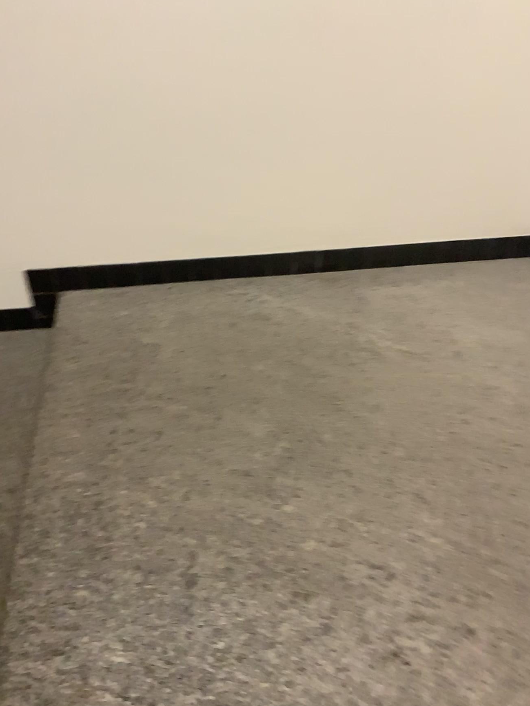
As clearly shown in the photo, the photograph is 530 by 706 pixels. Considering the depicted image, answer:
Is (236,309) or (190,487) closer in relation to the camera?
(190,487)

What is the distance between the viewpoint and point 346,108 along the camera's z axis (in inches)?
85.4

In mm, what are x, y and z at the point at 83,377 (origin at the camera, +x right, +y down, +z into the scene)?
(-557, 74, 2004)

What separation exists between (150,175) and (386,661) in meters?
1.63

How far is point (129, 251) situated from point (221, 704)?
1.57 meters

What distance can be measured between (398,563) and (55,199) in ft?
5.17

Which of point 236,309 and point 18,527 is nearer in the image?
point 18,527

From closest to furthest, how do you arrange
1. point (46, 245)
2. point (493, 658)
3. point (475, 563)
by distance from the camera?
point (493, 658) → point (475, 563) → point (46, 245)

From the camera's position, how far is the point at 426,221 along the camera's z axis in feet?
8.22

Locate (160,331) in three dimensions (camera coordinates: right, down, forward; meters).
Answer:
(-0.35, -0.07, 2.19)

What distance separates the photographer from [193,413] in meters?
1.88

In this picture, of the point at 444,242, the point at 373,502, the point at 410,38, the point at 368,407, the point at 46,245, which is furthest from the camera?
the point at 444,242

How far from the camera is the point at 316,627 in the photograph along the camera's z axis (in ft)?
4.55

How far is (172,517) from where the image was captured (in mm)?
1596

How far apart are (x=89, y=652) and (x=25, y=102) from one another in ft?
5.13

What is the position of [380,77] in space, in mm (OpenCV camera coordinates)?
(377, -902, 2123)

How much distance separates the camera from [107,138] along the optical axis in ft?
6.86

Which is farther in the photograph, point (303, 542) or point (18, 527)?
point (18, 527)

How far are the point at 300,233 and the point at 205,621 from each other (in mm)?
1491

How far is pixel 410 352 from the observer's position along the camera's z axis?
2117 millimetres

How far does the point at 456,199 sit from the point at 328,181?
1.71 ft

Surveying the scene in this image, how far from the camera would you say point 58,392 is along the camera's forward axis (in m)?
1.95

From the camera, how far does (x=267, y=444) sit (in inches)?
70.8
